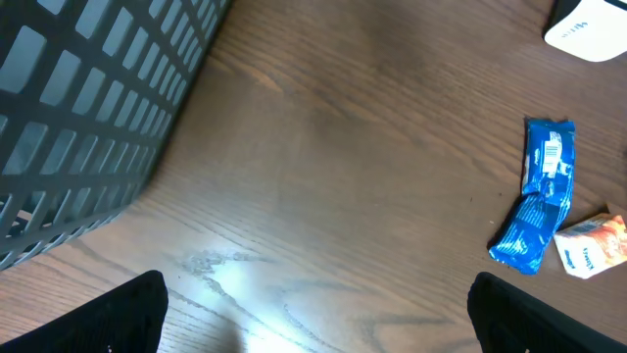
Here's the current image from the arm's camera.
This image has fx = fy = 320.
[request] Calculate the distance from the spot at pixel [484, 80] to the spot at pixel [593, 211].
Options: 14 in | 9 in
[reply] 9 in
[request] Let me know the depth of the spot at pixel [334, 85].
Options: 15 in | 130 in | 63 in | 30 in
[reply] 15 in
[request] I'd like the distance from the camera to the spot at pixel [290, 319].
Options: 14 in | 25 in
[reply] 14 in
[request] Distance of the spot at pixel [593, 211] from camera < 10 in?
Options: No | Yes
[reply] No
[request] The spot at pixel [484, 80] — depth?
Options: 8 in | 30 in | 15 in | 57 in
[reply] 15 in
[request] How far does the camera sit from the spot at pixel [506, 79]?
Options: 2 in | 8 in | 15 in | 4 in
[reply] 15 in
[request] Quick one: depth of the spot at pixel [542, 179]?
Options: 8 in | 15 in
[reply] 15 in
